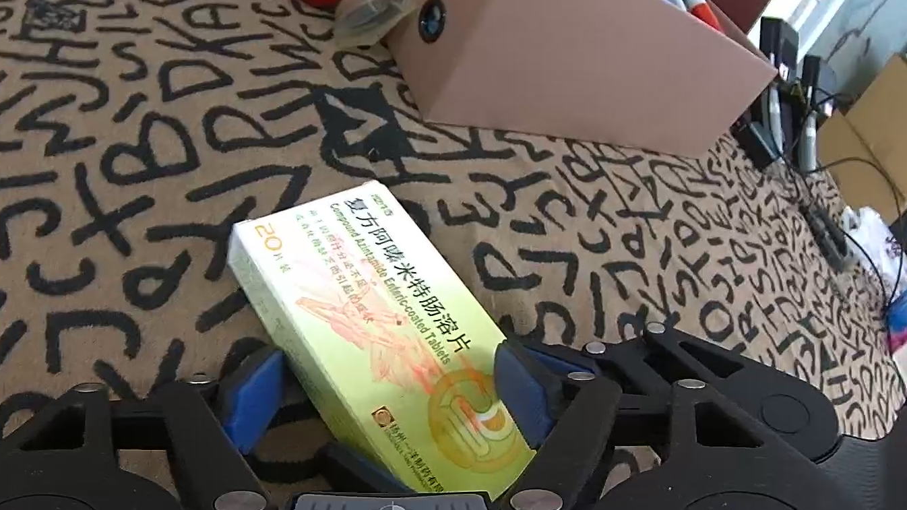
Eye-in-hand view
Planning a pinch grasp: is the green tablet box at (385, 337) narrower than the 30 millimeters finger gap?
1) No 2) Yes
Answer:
1
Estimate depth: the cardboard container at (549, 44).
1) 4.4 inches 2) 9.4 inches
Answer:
2
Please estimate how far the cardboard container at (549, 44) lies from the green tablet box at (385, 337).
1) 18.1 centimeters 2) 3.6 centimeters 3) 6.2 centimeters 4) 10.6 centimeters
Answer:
1
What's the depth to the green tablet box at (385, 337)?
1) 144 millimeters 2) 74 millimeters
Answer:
1
